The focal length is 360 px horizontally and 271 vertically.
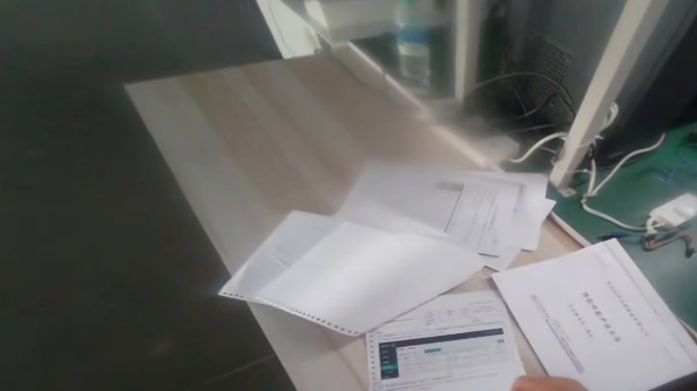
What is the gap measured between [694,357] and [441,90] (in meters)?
0.83

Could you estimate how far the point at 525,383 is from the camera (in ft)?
0.97

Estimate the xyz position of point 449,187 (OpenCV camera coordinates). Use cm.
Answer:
(17.9, -2.7, 68.3)

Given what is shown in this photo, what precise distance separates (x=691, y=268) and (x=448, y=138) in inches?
22.34

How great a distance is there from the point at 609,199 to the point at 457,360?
0.47 metres

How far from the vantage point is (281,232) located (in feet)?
2.24

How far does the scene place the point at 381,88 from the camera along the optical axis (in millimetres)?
921

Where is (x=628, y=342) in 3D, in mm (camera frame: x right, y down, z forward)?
(388, 273, 382)

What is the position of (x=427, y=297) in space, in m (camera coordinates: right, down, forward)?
(0.106, 0.199, 0.523)

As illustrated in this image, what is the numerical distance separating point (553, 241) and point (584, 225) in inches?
2.82

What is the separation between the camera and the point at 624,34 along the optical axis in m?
0.39

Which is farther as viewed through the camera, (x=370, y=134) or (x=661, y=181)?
(x=370, y=134)

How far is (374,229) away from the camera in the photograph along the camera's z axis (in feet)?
2.12

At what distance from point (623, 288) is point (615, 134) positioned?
352 millimetres

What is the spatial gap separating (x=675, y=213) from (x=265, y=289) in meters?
0.71

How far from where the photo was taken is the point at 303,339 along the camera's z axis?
521 mm

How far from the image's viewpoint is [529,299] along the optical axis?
47.7 cm

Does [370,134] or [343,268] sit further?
[370,134]

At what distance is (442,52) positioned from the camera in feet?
2.72

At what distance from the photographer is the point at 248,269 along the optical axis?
0.64 metres
